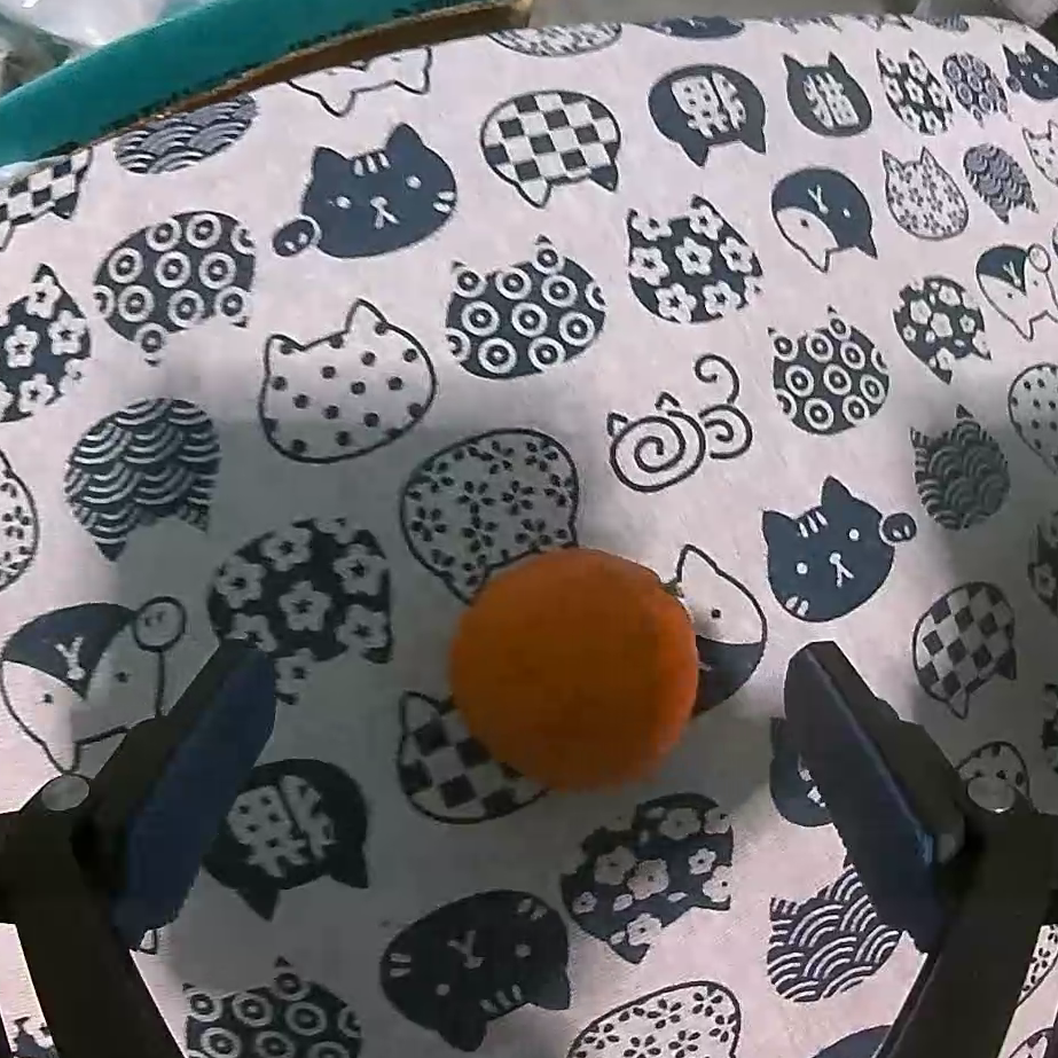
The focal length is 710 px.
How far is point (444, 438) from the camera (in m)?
0.162
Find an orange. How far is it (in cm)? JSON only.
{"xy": [574, 668], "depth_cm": 11.3}
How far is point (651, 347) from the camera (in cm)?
17.7
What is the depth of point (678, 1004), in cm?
11.9
